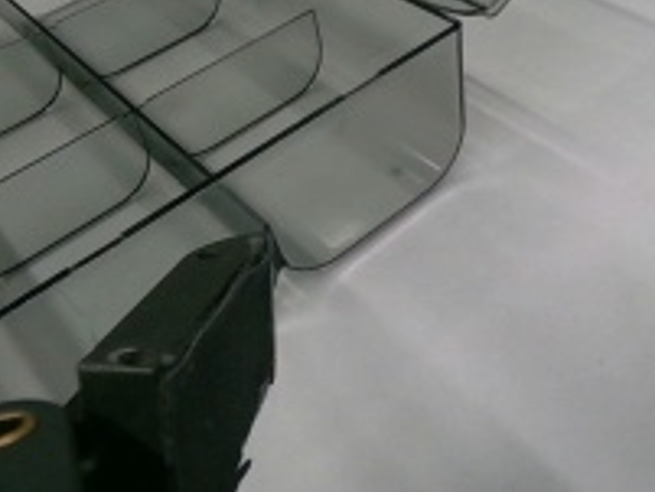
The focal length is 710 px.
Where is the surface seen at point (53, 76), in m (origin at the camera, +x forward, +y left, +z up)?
(0.245, 0.088, 0.056)

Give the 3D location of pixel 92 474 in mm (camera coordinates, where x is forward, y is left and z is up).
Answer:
(69, 21, -21)

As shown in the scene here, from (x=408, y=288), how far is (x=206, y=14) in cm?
13.9

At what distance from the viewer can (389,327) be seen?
0.537ft

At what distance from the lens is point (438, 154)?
0.591 feet

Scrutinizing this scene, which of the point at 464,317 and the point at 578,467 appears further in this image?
the point at 464,317

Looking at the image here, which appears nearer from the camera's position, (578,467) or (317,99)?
(578,467)

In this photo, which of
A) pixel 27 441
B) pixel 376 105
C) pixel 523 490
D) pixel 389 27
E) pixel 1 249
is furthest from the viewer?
pixel 1 249

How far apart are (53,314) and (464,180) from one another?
0.348 feet

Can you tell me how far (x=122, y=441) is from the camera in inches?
2.68

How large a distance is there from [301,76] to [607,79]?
9.5 cm

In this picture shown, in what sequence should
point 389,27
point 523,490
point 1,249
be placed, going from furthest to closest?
point 1,249
point 389,27
point 523,490

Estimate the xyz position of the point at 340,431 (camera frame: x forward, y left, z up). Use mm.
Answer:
(150, -3, -39)

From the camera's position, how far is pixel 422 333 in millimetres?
160

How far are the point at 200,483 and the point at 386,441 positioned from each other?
0.256ft

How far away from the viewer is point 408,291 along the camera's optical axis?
0.169 meters

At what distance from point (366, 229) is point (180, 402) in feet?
0.380

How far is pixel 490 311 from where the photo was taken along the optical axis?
0.161m

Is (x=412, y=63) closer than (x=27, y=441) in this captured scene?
No

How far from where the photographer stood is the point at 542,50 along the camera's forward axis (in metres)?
0.220

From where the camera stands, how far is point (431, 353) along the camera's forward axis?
0.157m

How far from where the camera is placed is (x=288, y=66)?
0.230 meters

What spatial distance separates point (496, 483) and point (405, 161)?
78 millimetres
